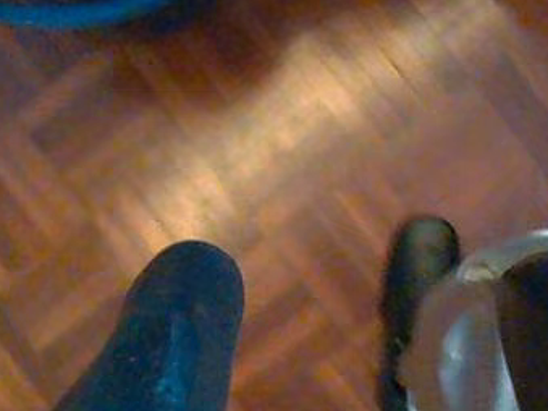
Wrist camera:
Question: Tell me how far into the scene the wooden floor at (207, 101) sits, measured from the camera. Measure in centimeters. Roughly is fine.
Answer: about 65 cm

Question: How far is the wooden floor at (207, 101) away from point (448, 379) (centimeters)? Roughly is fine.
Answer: about 47 cm

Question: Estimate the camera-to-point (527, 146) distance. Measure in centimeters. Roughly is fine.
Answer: about 62 cm

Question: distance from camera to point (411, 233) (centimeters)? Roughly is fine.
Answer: about 60 cm

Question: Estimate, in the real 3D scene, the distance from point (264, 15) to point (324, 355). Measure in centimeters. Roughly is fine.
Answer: about 34 cm

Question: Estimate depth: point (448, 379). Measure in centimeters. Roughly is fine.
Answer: about 23 cm

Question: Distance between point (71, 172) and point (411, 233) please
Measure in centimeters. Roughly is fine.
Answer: about 34 cm

